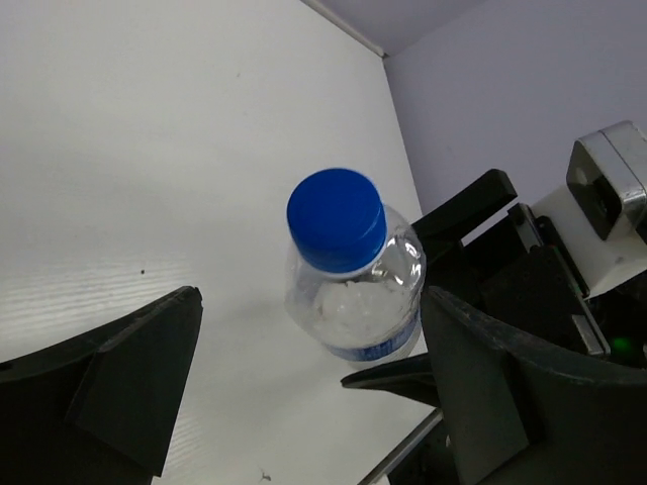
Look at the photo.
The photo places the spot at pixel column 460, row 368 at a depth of 10.9 centimeters.
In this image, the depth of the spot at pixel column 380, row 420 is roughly 52.1 centimeters.
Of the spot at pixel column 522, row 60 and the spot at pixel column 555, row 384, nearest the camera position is the spot at pixel column 555, row 384.
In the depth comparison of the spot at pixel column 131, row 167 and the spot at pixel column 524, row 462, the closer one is the spot at pixel column 524, row 462.
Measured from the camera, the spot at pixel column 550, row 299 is 19.7 centimeters away.
